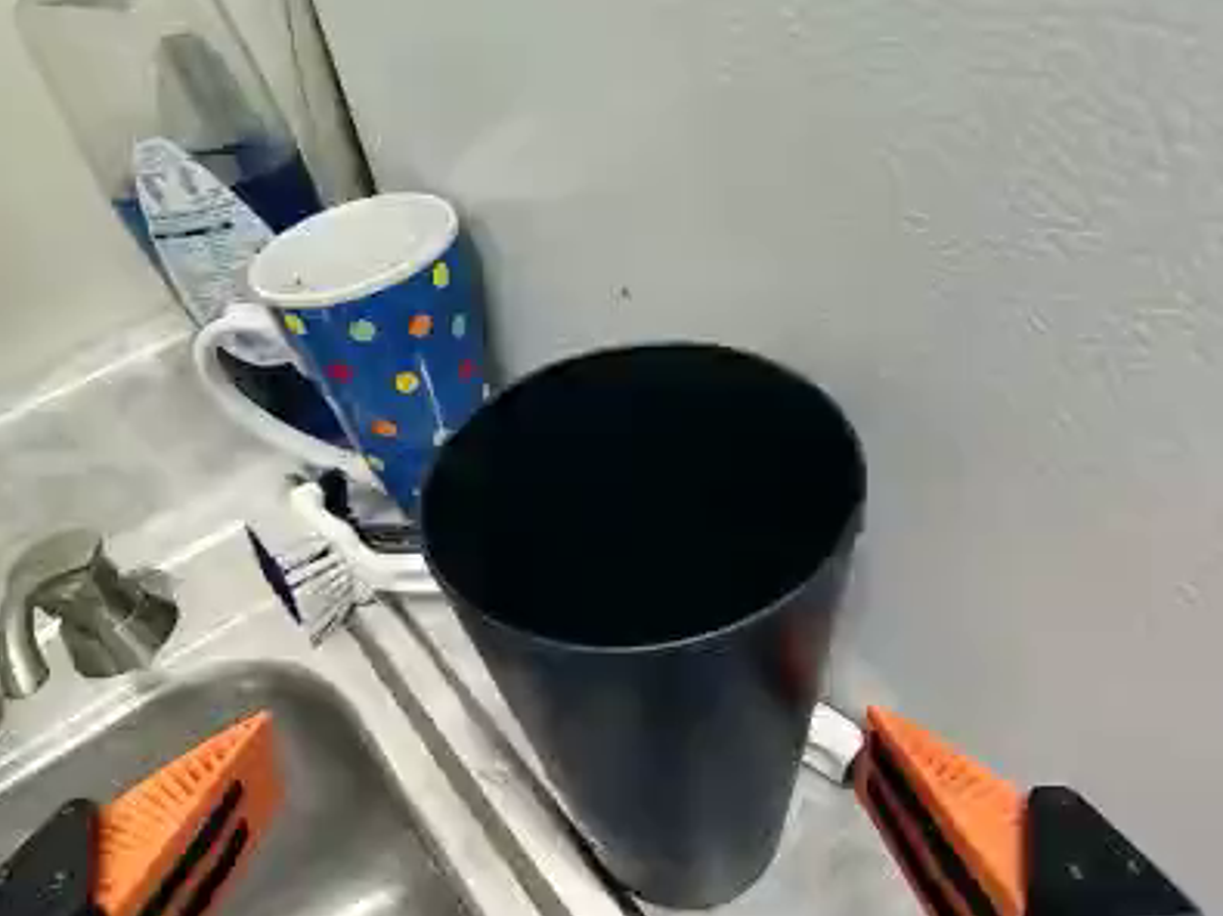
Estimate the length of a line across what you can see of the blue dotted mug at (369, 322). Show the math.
Real size: about 14.1 cm
Opposite edges: (289, 449), (446, 201)
Size in pixels = sqrt((446 - 289)^2 + (449 - 201)^2) = 294 px
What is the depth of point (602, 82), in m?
0.195
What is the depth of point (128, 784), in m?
0.363
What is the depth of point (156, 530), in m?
0.434
